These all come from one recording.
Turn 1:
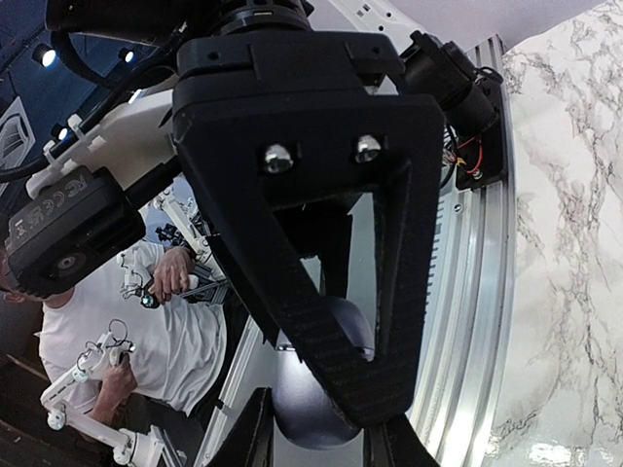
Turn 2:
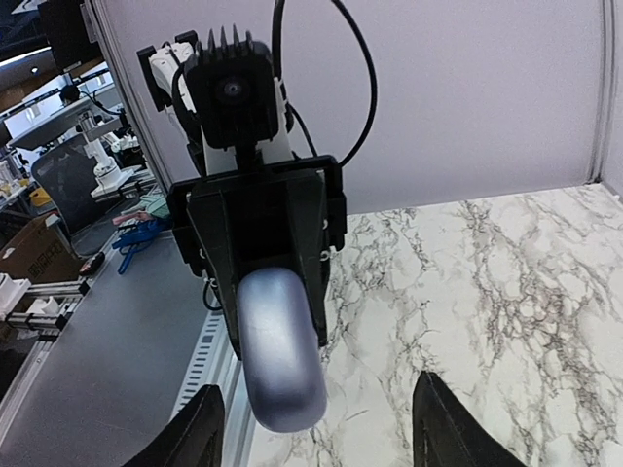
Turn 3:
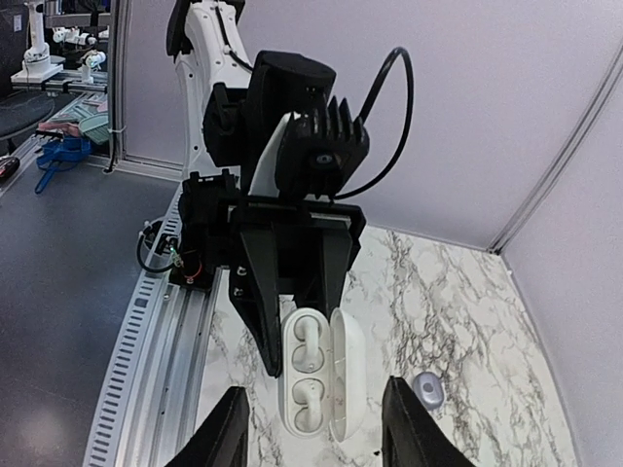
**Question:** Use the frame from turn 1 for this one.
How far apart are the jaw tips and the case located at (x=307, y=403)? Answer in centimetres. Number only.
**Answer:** 1.7

